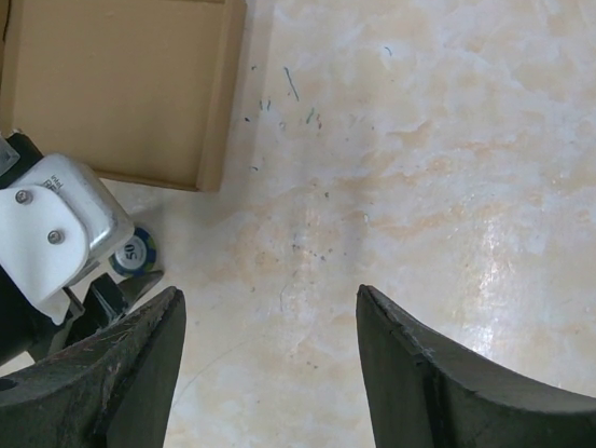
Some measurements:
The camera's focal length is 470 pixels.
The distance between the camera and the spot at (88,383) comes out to 7.4 centimeters.
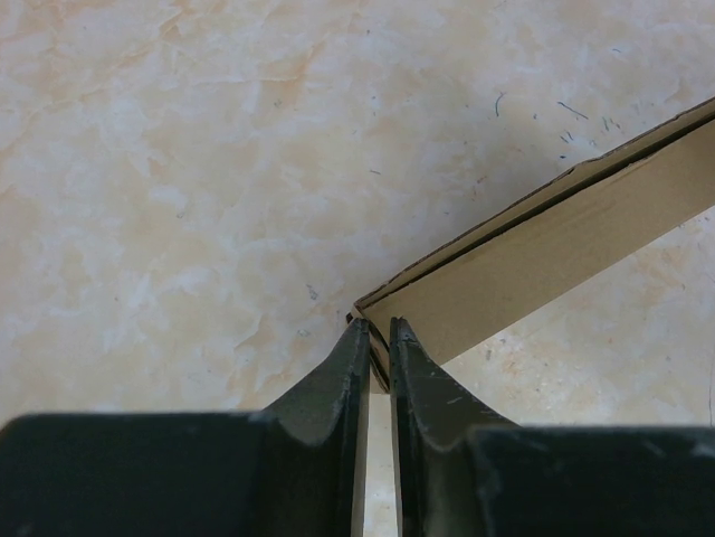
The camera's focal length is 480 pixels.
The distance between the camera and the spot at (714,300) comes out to 30.9 centimeters.
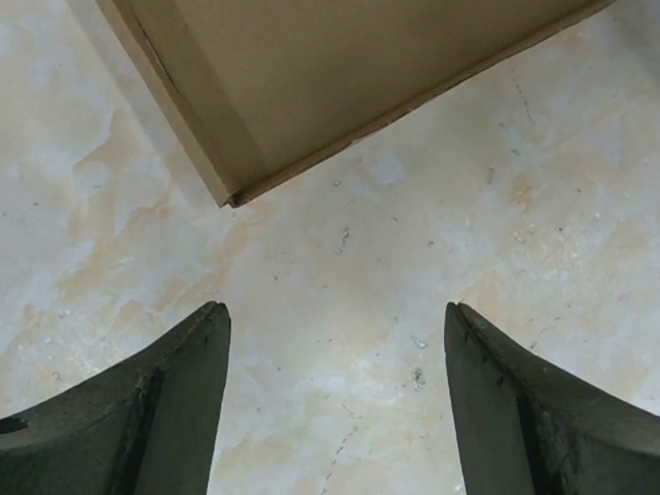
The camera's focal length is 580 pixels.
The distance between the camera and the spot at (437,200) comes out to 22.4 centimeters.
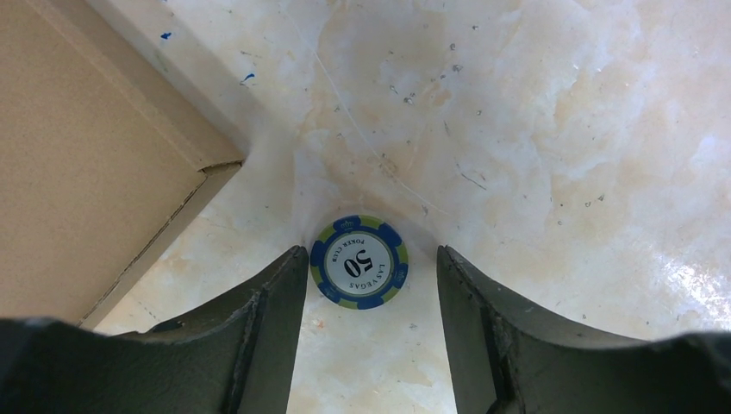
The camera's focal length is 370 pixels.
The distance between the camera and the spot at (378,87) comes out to 13.9 centimeters.
